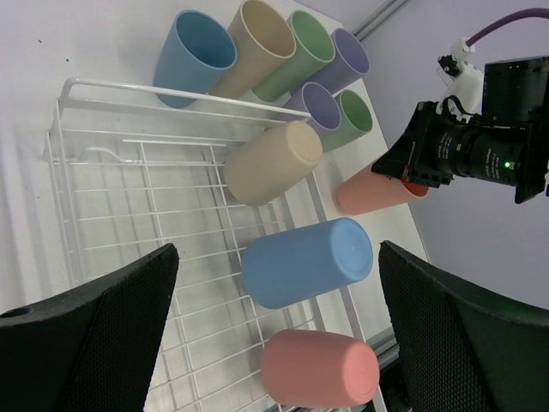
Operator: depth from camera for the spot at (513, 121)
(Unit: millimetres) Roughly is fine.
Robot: 309 mm.
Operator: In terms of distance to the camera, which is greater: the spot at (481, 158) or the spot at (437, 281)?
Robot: The spot at (481, 158).
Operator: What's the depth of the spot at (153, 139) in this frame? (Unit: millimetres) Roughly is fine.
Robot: 414 mm.
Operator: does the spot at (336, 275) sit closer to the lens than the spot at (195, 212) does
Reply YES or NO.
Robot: YES.
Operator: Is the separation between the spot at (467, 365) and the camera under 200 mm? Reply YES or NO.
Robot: YES.
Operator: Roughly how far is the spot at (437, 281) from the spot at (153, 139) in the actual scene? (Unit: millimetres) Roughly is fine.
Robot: 390 mm.
